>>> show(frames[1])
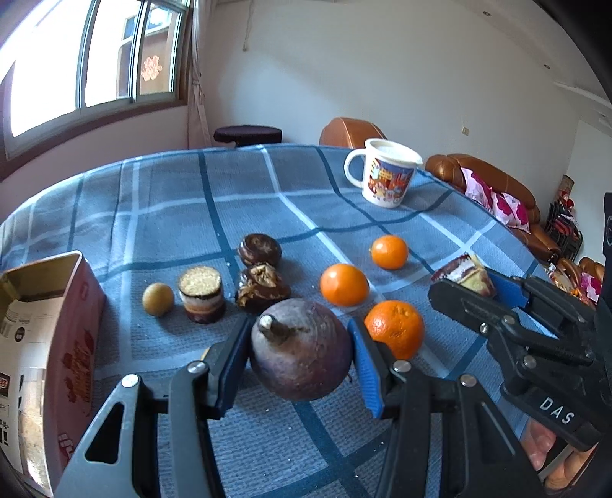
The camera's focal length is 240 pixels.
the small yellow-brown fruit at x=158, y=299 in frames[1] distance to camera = 15 centimetres
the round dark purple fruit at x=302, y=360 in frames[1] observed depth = 9 centimetres
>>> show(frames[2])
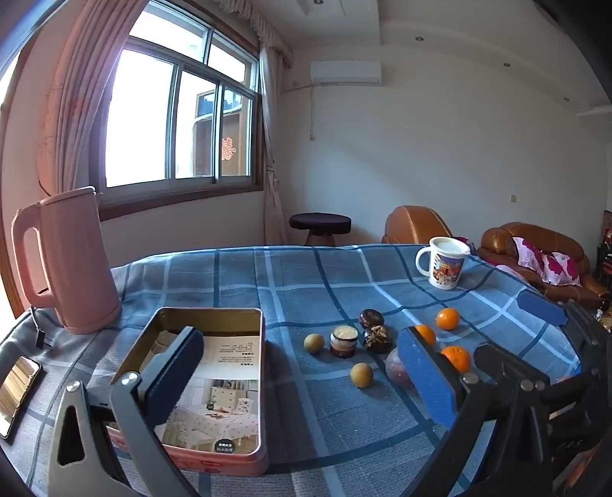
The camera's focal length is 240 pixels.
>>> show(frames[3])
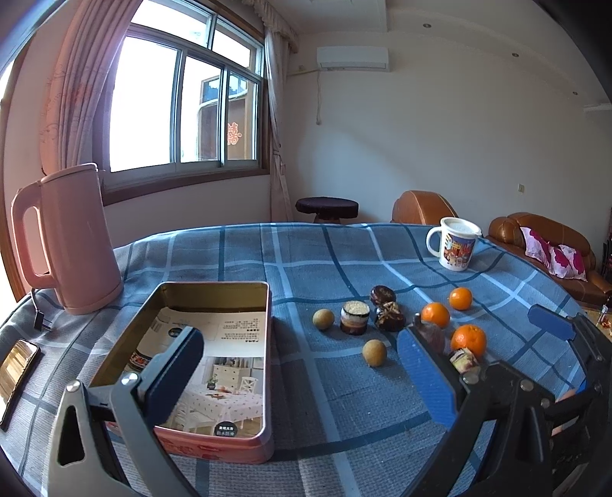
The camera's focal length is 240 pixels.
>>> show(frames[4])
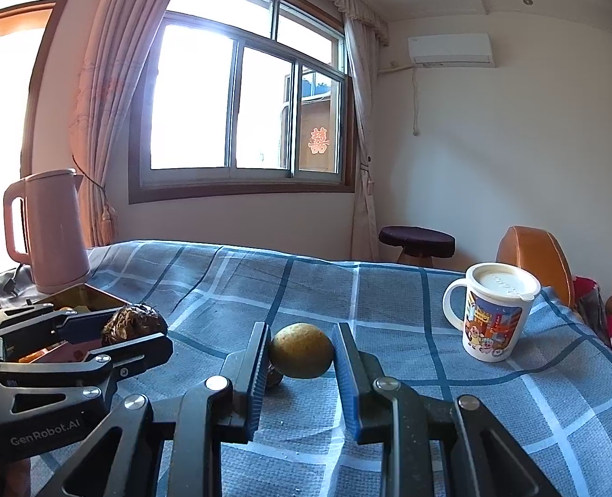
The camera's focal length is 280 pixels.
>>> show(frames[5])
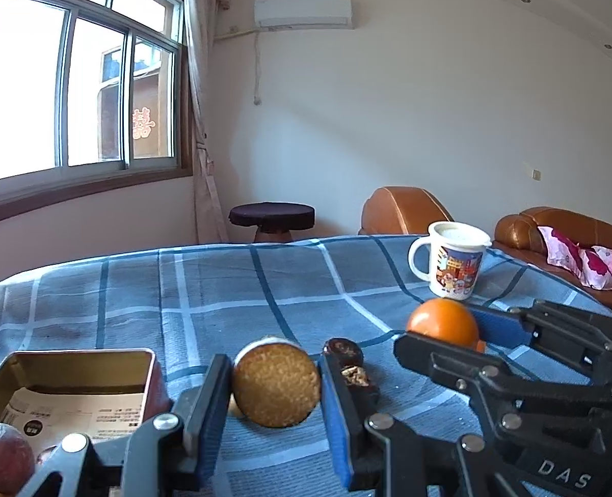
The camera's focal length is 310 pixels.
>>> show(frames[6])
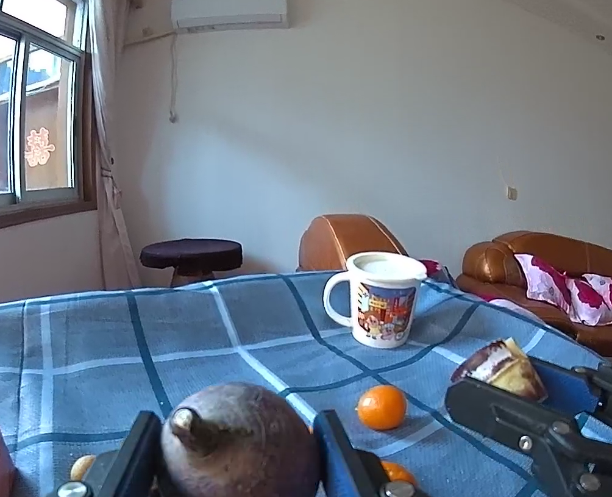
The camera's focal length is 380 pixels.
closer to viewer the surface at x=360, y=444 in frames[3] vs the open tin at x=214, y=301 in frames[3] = the surface at x=360, y=444 in frames[3]
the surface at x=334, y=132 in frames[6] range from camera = 246 centimetres
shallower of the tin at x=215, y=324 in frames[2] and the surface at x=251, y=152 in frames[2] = the tin at x=215, y=324 in frames[2]
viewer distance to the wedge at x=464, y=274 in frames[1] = 10 centimetres
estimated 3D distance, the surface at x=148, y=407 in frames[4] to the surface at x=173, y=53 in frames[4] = 164 centimetres
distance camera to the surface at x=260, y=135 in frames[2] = 217 centimetres
